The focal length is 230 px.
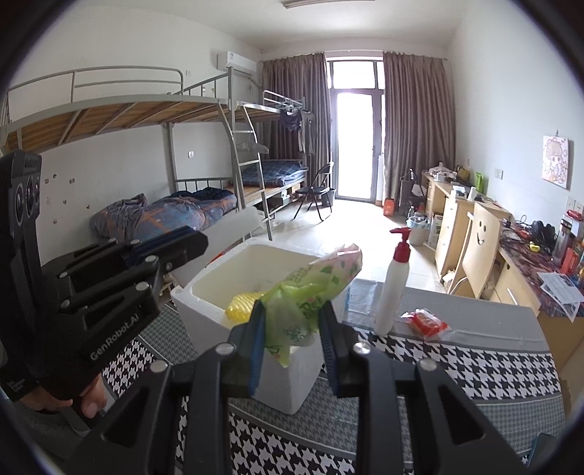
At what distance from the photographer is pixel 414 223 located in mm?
2157

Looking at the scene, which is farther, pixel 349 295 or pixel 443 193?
pixel 443 193

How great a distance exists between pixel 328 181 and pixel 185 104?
2.478m

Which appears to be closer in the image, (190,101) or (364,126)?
(190,101)

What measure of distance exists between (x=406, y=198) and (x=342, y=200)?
1.234 m

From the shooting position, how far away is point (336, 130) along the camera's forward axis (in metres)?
3.356

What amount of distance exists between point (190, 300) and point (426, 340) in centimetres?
37.9

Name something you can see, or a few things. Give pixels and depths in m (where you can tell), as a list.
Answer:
- white foam box [219,292]: 0.300 m
- chair [478,241]: 0.858 m
- red packet [425,323]: 0.342 m
- houndstooth table [475,369]

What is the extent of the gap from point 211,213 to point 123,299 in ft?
5.685

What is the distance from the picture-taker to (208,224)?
1.641m

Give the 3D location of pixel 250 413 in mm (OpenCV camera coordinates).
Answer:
(-58, 224, 243)

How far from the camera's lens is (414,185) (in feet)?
8.725

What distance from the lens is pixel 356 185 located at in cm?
366.3

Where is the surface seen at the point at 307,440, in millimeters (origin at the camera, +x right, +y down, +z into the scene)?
(19, 241, 205)

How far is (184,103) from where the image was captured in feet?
4.239

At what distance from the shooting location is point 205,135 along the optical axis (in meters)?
2.607

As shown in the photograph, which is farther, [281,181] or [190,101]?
[281,181]

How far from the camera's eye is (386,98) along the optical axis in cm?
267.7
